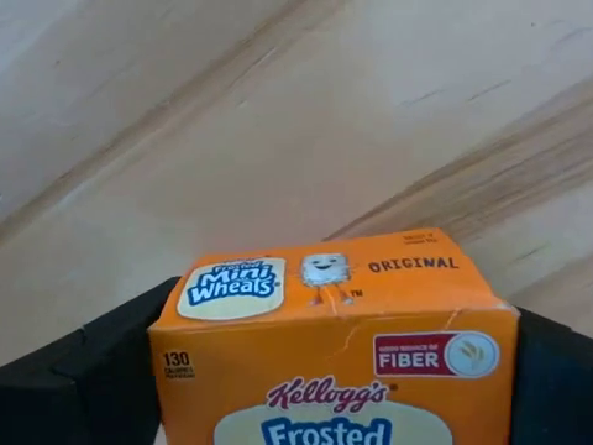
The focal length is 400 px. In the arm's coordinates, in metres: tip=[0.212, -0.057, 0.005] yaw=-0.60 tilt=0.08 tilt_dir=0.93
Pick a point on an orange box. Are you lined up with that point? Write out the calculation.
Orange box: pixel (332, 344)
Going straight down, the gripper lands at: (314, 295)
Offset right in the picture ≈ 0.000 m
Offset up in the picture ≈ 0.006 m (measured parallel to the ground, though from here the point appears below the landing spot)
Picture right, in the arm's axes = (cos(yaw), sin(yaw)) = (cos(-0.60), sin(-0.60)) = (0.825, -0.565)
Picture up, in the arm's axes = (-sin(yaw), cos(yaw)) = (0.565, 0.825)
Move = offset right × picture right + offset up × picture up = 0.000 × (0.825, -0.565) + 0.006 × (0.565, 0.825) = (0.003, 0.005) m
New position = tip + move = (0.212, -0.057) + (0.003, 0.005) = (0.215, -0.052) m
Distance to move = √(0.003² + 0.005²) = 0.006 m
Lined up (within 0.02 m)? 0.006 < 0.02, so yes
